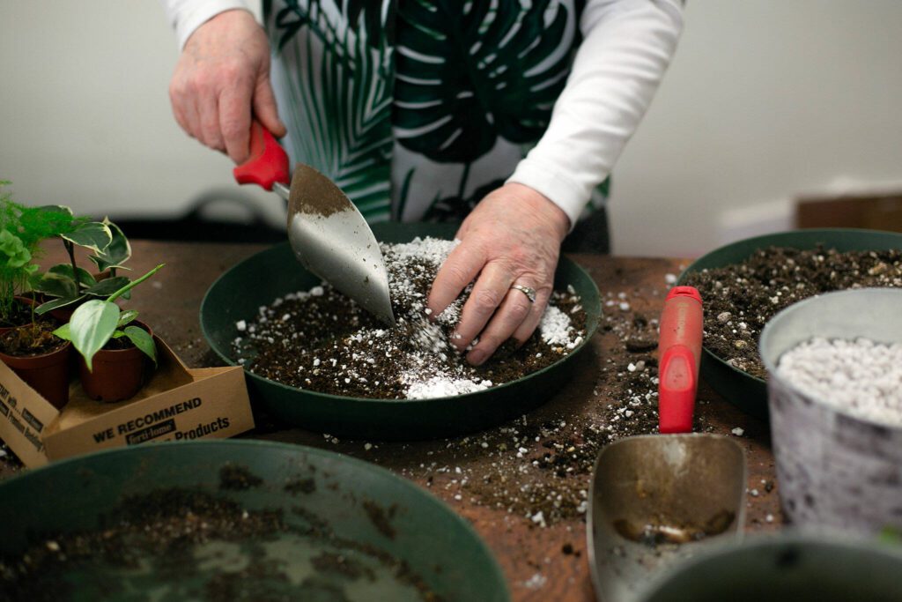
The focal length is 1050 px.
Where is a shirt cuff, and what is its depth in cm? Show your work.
Location: (552, 188)
Edge pixels: (517, 164), (584, 208)
Size in pixels = sqrt((584 - 517)^2 + (208 - 164)^2) = 80 px
Real size: about 7.7 cm
Distance = focal length * real size / size in pixels = 1050 * 7.7 / 80 = 101.1 cm
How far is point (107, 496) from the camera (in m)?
0.772
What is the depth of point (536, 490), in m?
0.828
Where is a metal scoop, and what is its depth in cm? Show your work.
Location: (321, 226)
Edge pixels: (251, 126), (393, 325)
Size in pixels = sqrt((393 - 251)^2 + (325 - 126)^2) = 244 px
Real size: about 23.0 cm
Distance = focal length * real size / size in pixels = 1050 * 23.0 / 244 = 99.0 cm
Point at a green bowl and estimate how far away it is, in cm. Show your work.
Location: (360, 410)
Edge pixels: (200, 326), (565, 385)
Size in pixels = sqrt((565 - 200)^2 + (385 - 326)^2) = 370 px
Real size: about 31.3 cm
Distance = focal length * real size / size in pixels = 1050 * 31.3 / 370 = 88.8 cm
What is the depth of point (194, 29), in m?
1.100
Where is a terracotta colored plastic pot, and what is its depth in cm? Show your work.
Location: (114, 372)
Edge pixels: (85, 392), (152, 335)
Size in pixels = sqrt((152 - 85)^2 + (392 - 335)^2) = 88 px
Real size: about 7.4 cm
Distance = focal length * real size / size in pixels = 1050 * 7.4 / 88 = 88.3 cm
